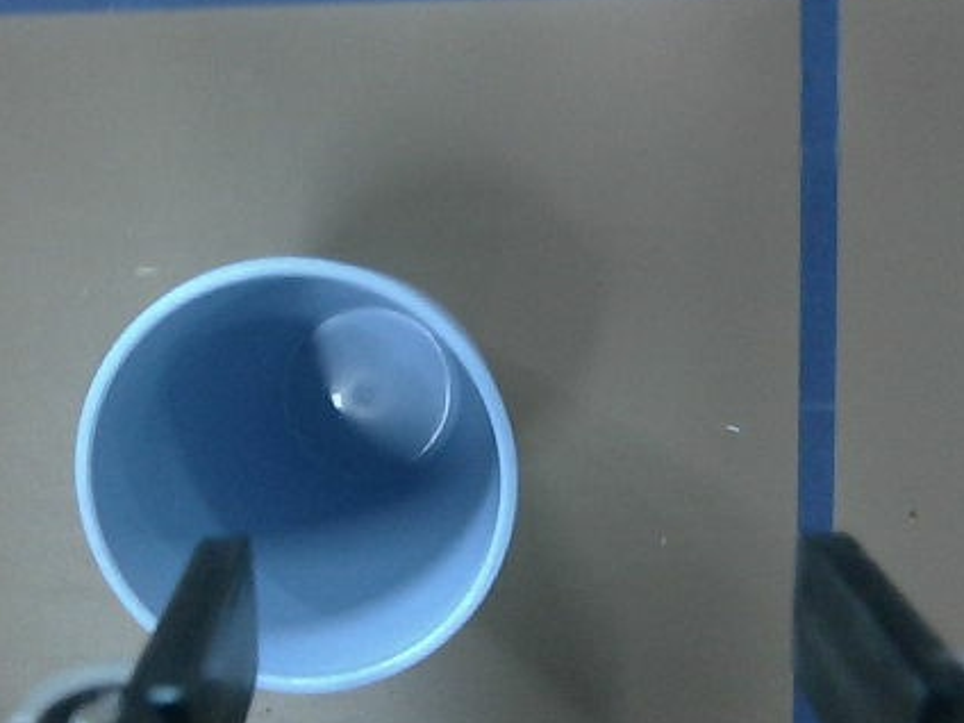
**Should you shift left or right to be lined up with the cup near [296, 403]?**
Left, I think.

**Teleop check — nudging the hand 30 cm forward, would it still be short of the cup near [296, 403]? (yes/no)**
no

